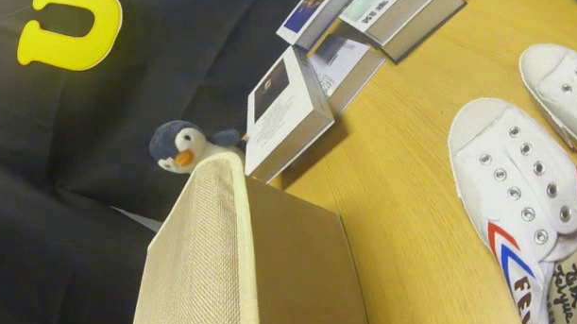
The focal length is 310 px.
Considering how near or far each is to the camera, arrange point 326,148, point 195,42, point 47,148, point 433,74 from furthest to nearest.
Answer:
point 47,148
point 195,42
point 326,148
point 433,74

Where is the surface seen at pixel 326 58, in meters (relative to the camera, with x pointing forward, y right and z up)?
(0.526, 0.074, 0.214)

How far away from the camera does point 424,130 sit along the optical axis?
0.31 meters

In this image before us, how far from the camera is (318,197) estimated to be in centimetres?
42.3

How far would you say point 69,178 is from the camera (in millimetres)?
930

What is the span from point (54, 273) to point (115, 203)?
0.41 m

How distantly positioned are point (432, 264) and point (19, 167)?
1.28 m

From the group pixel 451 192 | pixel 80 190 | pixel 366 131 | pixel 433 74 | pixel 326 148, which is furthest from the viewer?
pixel 80 190

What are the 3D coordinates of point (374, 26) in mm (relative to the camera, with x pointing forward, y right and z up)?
(352, 117, 202)

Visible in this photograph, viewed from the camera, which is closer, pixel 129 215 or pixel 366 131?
pixel 366 131

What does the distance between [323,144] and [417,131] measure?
0.578 ft

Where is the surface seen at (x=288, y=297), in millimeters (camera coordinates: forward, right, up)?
(189, 3, -102)

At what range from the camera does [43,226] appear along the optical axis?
29.99 inches

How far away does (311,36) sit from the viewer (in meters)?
0.47

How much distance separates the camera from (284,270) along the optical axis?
20.7 cm

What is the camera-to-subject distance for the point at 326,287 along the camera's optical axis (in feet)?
0.74

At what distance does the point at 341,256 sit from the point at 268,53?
2.202 feet

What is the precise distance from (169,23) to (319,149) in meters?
0.56

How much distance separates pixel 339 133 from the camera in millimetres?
447

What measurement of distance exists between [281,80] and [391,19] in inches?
10.08

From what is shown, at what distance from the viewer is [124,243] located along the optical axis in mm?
911

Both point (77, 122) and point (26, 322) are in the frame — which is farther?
point (77, 122)

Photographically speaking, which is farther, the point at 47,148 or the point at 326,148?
the point at 47,148
